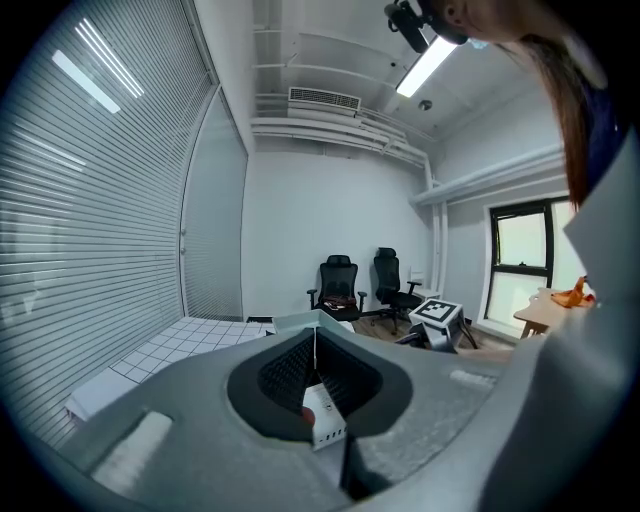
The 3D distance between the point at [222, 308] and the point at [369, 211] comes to 2321 mm.
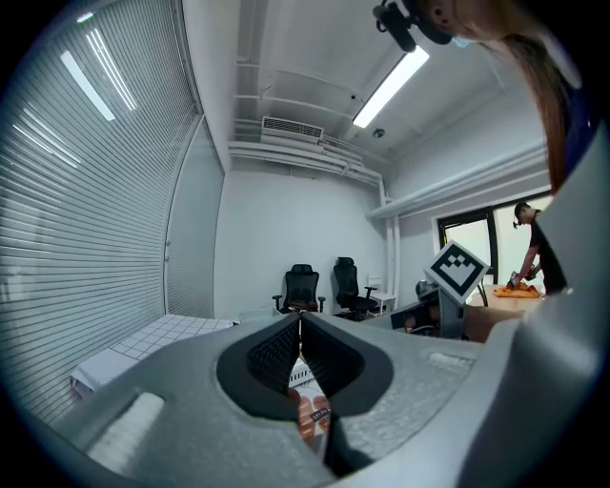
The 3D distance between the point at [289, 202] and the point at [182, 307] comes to 2077 mm.
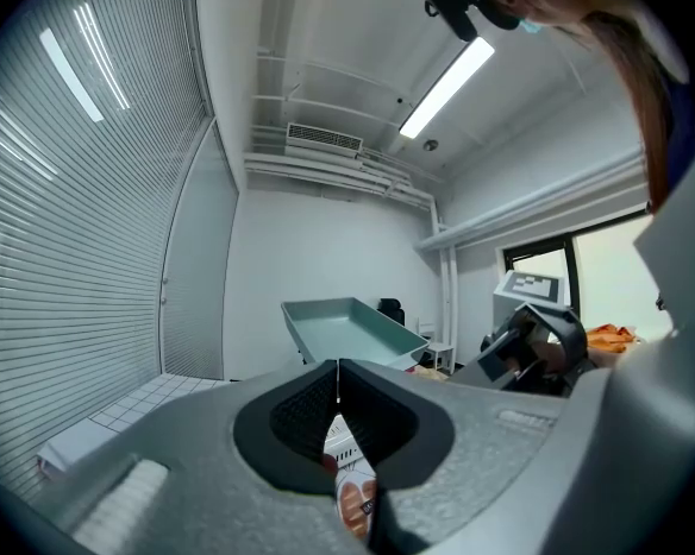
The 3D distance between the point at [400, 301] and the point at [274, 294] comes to 1800 mm.
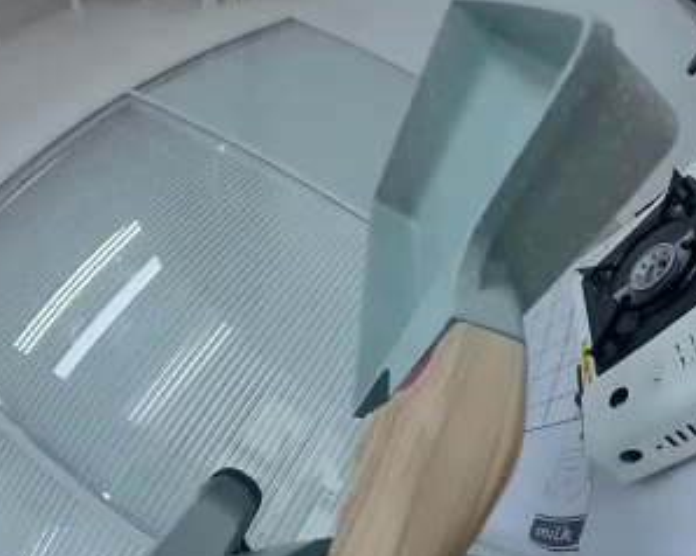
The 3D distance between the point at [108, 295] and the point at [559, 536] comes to 1105 mm.
